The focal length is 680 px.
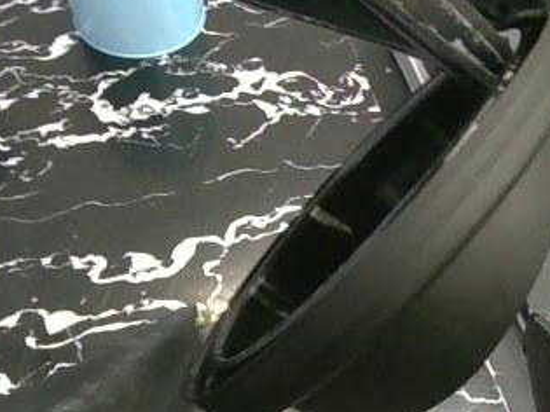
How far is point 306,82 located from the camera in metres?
0.562

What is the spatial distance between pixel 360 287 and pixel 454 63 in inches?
1.63

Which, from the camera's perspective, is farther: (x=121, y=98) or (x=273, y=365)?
(x=121, y=98)

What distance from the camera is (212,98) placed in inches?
21.62

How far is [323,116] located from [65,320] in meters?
0.242

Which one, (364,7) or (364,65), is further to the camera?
(364,65)

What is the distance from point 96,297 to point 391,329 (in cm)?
38.7

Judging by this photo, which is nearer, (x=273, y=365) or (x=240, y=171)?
(x=273, y=365)

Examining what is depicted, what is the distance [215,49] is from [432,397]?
0.514 metres

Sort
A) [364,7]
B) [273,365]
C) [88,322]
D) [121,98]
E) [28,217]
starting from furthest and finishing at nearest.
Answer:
[121,98] → [28,217] → [88,322] → [364,7] → [273,365]

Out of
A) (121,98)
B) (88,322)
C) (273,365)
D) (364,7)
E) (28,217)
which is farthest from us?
(121,98)

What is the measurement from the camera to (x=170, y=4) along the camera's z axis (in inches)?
21.57

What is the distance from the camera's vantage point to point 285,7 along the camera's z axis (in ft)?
0.468

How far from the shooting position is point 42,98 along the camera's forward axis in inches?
21.48

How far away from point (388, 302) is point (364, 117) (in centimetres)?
47.1

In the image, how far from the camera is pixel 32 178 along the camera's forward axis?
50.2 centimetres

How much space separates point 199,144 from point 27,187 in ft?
0.399

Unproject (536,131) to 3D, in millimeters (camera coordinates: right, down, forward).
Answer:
(36, -10, 90)

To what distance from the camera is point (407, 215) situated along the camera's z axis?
8.3cm

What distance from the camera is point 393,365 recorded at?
9.1cm

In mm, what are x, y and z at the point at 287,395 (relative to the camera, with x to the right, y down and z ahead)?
(2, 26, 91)

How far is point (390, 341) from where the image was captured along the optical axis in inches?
3.49

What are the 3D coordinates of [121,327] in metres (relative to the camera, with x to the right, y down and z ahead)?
(-0.094, 0.076, 0.437)
